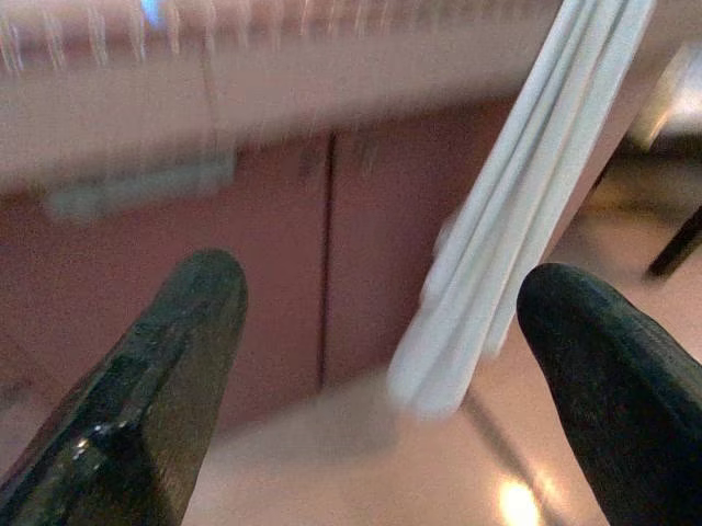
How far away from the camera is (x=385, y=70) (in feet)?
1.05

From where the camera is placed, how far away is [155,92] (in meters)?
0.26

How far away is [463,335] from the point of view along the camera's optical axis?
0.57 metres

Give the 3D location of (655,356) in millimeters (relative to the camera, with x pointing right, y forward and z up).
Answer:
(46, 66, -14)

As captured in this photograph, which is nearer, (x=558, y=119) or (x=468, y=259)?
(x=558, y=119)

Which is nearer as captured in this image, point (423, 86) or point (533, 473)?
point (423, 86)

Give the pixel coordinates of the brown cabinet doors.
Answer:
(275, 275)

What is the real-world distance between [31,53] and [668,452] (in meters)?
0.29

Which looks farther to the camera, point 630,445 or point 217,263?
point 217,263

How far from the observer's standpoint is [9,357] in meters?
0.42

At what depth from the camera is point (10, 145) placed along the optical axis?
9.46 inches

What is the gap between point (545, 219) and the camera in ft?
1.48

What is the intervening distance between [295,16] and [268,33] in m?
0.02

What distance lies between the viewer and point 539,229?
1.507ft

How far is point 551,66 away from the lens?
354 millimetres

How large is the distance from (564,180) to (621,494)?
39.7 centimetres

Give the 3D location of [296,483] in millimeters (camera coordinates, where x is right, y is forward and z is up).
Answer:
(-102, 799, -404)

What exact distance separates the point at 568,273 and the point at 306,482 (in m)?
0.82
